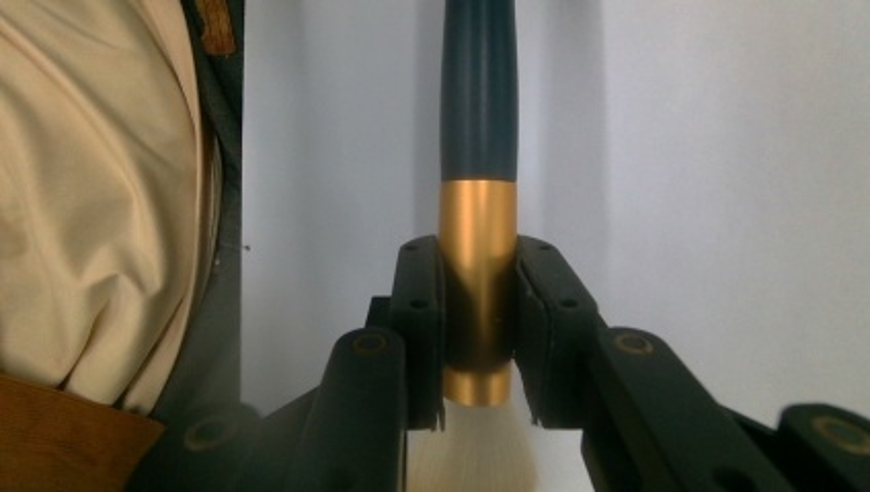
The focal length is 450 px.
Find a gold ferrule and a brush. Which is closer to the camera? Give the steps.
Gold ferrule: pixel (479, 199), depth ≈ 8.0 cm
Brush: pixel (472, 456), depth ≈ 14.5 cm
Compare the depths: 8.0 < 14.5
Closer: gold ferrule
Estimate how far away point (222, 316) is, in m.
0.259
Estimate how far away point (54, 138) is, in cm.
21.0
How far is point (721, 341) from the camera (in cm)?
13.8
